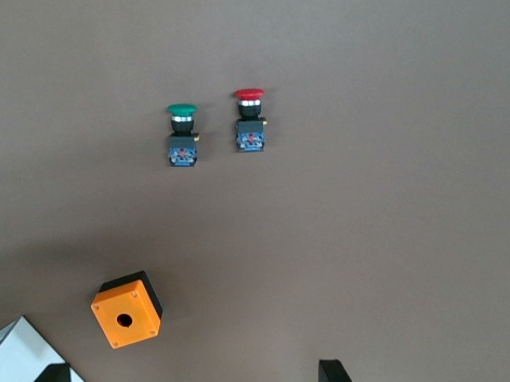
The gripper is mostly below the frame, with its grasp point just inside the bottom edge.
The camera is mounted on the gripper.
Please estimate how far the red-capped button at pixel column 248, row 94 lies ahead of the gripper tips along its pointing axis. 385 millimeters.
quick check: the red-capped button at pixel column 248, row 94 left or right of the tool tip Right.
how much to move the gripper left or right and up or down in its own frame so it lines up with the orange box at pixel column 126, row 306 Left by 121 millimeters and down by 115 millimeters.
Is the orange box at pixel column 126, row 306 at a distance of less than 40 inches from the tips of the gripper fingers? Yes.
